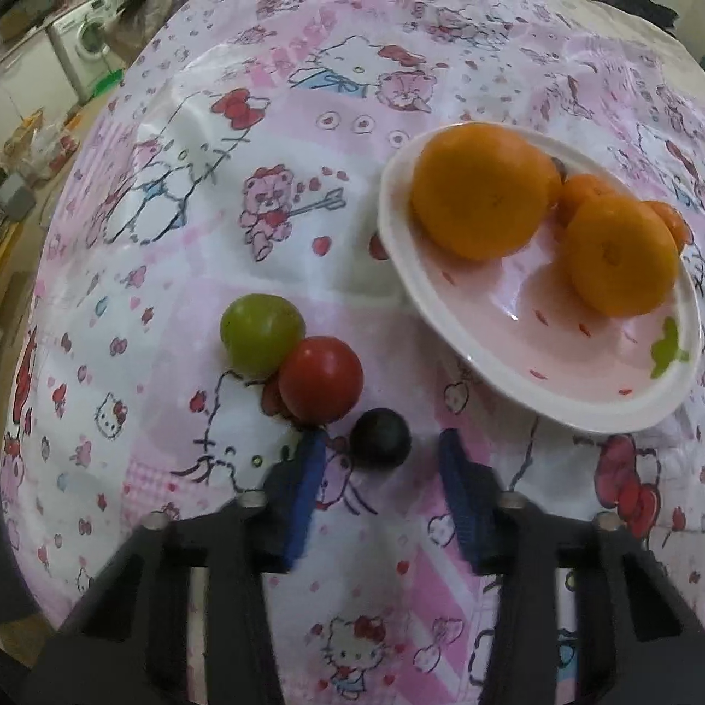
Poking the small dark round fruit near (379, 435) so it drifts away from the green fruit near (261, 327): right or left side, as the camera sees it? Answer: Left
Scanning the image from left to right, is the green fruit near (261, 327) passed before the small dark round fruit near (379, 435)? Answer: Yes
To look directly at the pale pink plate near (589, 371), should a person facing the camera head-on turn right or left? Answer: Left
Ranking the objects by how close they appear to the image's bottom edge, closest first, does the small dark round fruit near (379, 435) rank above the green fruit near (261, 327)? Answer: Yes
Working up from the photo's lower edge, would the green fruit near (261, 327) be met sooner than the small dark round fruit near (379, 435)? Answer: No
